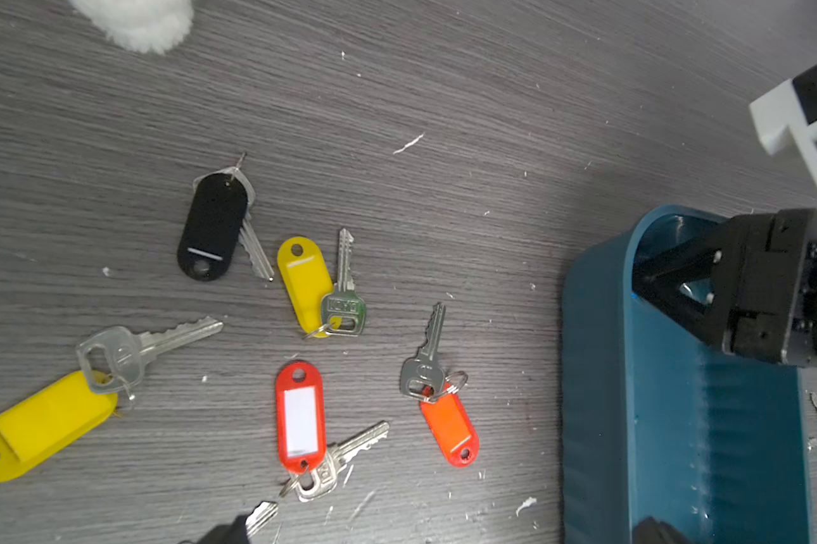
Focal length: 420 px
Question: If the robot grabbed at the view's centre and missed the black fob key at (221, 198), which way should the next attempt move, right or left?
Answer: left

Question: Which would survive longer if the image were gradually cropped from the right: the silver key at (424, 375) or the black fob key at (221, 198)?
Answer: the black fob key

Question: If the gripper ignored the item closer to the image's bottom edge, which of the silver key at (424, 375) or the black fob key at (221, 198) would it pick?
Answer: the black fob key

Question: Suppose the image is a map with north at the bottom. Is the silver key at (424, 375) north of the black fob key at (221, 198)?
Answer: yes

